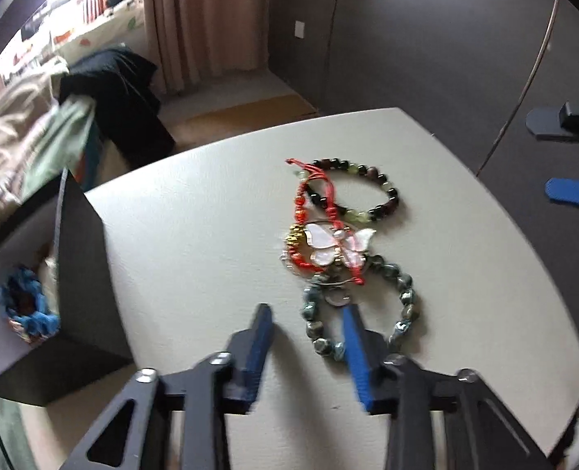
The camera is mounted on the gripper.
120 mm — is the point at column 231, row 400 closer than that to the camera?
Yes.
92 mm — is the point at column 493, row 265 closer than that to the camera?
No.
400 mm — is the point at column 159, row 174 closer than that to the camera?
Yes.
